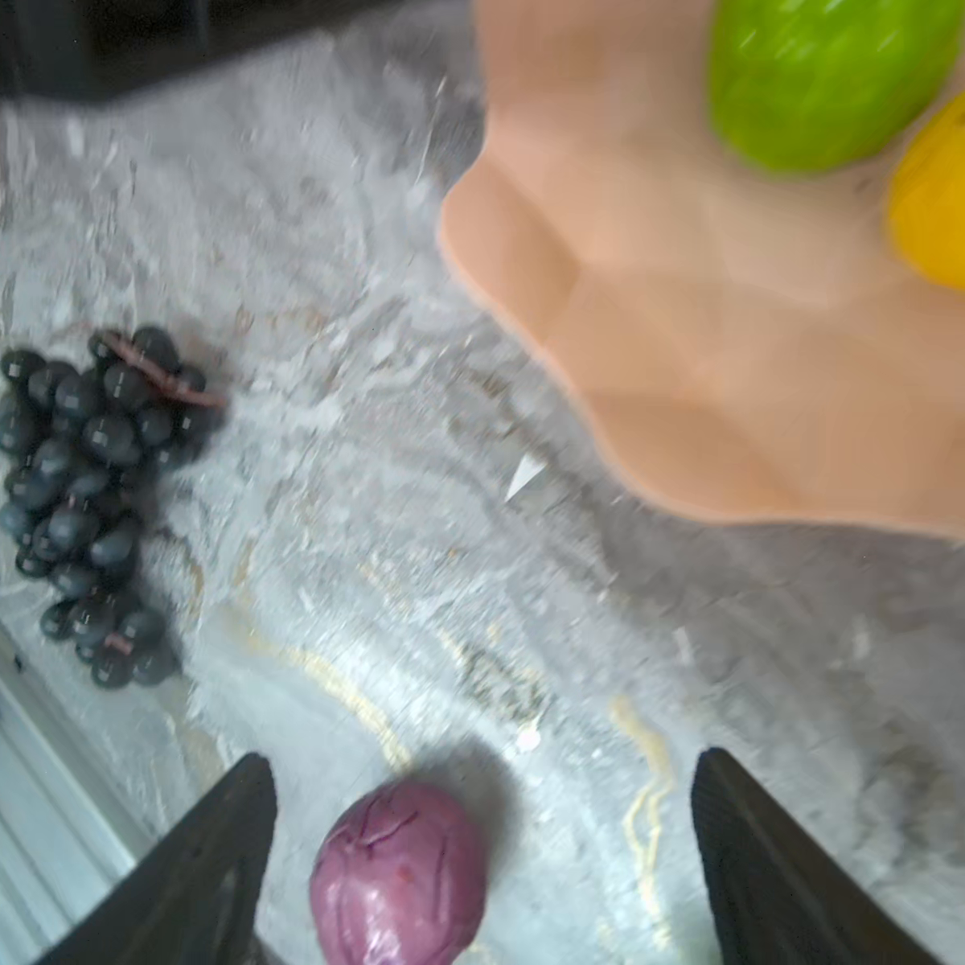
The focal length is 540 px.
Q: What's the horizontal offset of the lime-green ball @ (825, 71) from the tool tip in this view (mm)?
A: 99 millimetres right
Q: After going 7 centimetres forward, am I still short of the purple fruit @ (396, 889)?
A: No
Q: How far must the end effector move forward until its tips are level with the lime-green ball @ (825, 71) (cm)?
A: Approximately 12 centimetres
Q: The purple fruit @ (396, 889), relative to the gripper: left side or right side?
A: Left
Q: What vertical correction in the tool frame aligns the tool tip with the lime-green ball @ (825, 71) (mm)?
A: 114 millimetres up
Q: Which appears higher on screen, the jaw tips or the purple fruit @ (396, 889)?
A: The jaw tips
